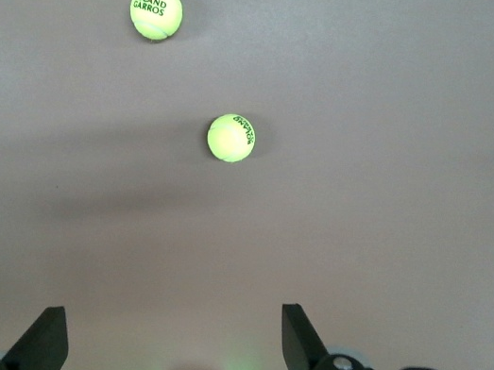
From the fingertips, the distance to the ball at x=155, y=10 comes to 39.5 cm.
